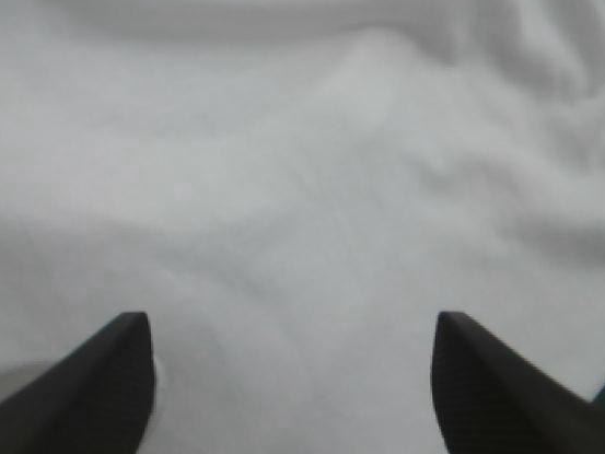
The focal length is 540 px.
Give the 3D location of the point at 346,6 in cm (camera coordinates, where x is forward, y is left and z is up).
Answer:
(20.4, -1.7, 8.4)

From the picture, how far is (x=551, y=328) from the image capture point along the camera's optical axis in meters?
0.28

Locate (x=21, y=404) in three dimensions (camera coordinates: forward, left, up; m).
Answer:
(0.080, 0.041, -0.026)

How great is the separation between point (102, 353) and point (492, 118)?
0.697 feet

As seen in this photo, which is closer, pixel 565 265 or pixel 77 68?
pixel 77 68

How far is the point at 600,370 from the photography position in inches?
11.76

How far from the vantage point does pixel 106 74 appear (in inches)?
6.23

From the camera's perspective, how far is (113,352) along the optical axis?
0.315 feet

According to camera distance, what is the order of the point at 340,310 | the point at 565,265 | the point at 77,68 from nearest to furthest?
the point at 77,68 < the point at 340,310 < the point at 565,265

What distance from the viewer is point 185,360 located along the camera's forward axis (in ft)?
0.57

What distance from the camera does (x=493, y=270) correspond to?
253 millimetres

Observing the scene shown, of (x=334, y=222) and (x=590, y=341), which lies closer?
(x=334, y=222)

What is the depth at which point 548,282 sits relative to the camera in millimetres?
275

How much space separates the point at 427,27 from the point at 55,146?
0.16m

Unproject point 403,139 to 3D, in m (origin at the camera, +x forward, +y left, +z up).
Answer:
(0.223, -0.041, 0.036)

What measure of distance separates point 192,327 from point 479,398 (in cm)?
10.3

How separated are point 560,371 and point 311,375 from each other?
0.496 ft

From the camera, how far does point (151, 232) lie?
0.549 feet

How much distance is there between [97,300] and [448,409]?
0.10m

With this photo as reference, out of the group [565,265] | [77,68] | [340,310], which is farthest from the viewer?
[565,265]

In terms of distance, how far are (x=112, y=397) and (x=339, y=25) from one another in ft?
0.52

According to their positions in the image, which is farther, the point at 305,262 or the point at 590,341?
the point at 590,341

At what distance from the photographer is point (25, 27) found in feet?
0.48
